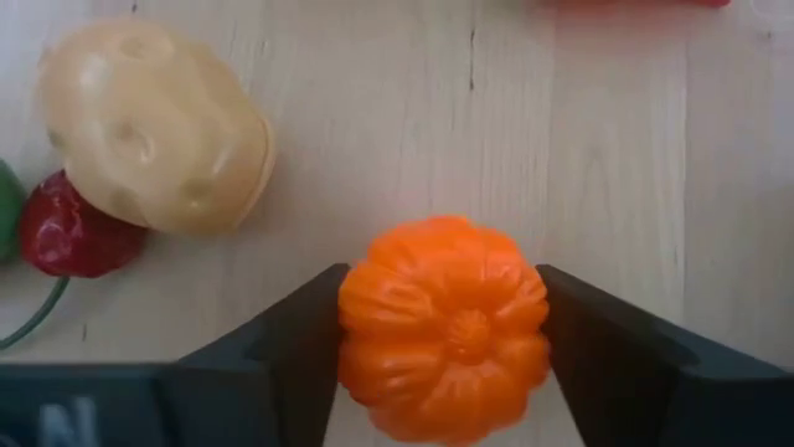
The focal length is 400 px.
Q: How far is the orange pumpkin located at column 444, row 306 from the end effector fingertips?
A: 2.4 centimetres
